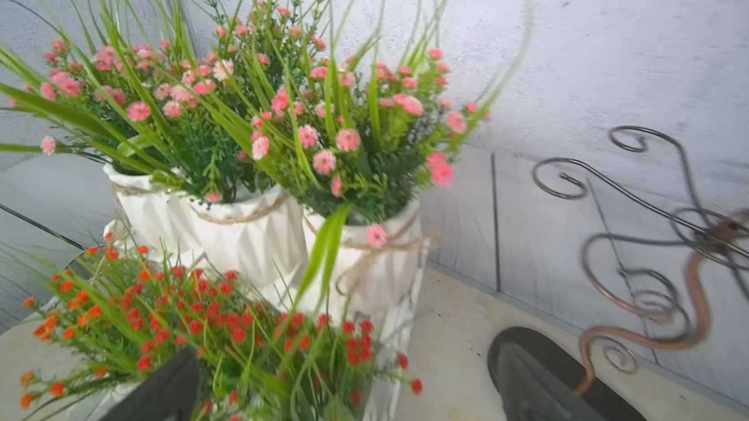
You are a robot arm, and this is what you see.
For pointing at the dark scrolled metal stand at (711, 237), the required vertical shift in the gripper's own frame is down.
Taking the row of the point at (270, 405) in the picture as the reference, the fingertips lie above it.
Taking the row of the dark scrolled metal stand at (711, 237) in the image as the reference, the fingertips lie below it.
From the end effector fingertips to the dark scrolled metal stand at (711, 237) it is 12.0in.
